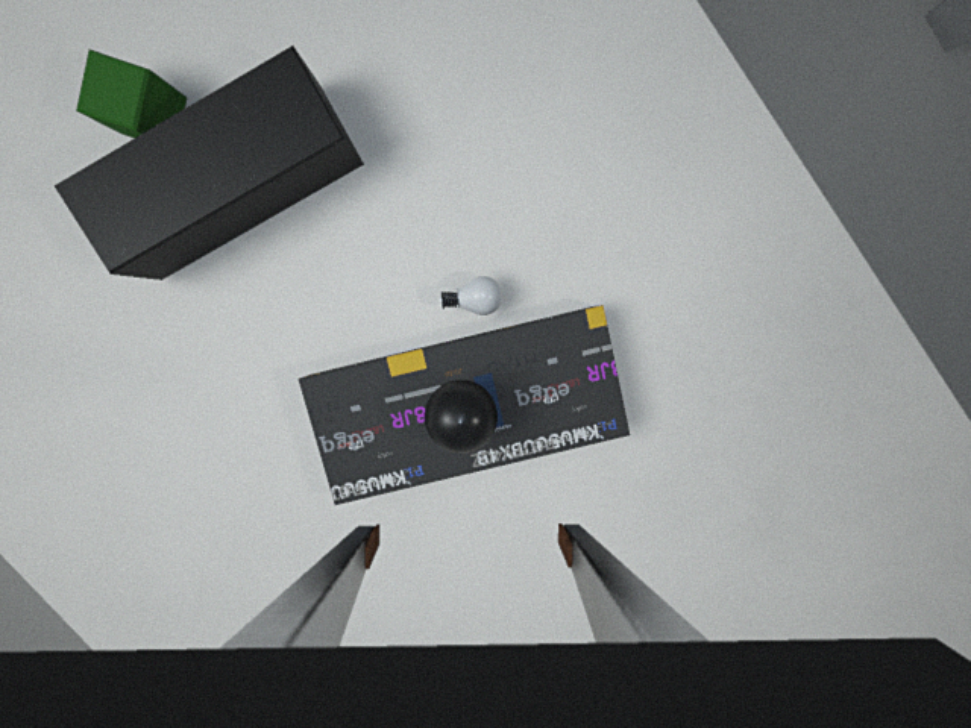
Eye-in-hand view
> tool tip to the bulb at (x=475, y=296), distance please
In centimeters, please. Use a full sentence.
Measured at the fingertips, my distance to the bulb at (x=475, y=296) is 16.6 cm.
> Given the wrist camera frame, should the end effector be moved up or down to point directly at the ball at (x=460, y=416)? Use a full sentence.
In this camera frame, the fingers aim at the ball at (x=460, y=416) once they move up.
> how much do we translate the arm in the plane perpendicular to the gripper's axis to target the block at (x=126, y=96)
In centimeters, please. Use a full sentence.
Before approaching the block at (x=126, y=96), the arm must first move 19.0 cm to the left and 19.0 cm up.
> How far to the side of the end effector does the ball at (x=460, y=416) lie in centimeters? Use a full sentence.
Measured sideways from the fingers, the position of the ball at (x=460, y=416) is 0.5 cm to the left.
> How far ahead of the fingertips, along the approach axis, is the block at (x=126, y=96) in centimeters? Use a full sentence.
Along the gripper's pointing direction, the block at (x=126, y=96) lies ahead of the fingertips by 13.5 cm.
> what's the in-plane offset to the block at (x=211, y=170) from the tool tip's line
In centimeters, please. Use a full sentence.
To line the gripper up with the block at (x=211, y=170), it should move 14.1 cm to the left and 14.7 cm up.
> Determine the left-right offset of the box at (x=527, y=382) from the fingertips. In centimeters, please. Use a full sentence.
The left/right displacement of the box at (x=527, y=382) relative to the tool tip is 3.6 cm to the right.
